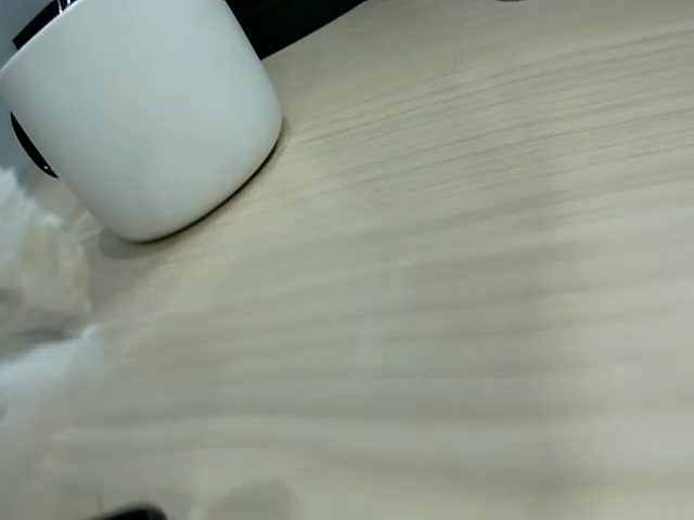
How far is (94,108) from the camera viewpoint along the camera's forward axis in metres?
0.08

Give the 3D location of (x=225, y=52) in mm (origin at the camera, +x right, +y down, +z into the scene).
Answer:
(-23, -34, 90)

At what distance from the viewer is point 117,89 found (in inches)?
3.12

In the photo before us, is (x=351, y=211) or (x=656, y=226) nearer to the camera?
(x=656, y=226)

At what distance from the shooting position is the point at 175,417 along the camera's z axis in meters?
0.07

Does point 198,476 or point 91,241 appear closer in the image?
point 198,476

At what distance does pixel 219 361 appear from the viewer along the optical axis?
0.237 ft

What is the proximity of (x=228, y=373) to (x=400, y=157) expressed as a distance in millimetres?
36

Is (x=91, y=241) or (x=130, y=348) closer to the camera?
(x=130, y=348)

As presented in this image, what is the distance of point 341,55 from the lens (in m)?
0.12

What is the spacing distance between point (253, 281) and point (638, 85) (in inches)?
2.17

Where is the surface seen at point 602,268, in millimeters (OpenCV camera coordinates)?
(20, -1, 55)

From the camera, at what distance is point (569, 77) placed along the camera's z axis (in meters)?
0.08

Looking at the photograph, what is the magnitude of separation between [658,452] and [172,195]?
7.9 centimetres

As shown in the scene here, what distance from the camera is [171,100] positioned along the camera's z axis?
0.280 feet

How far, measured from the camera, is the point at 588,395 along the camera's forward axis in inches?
1.85
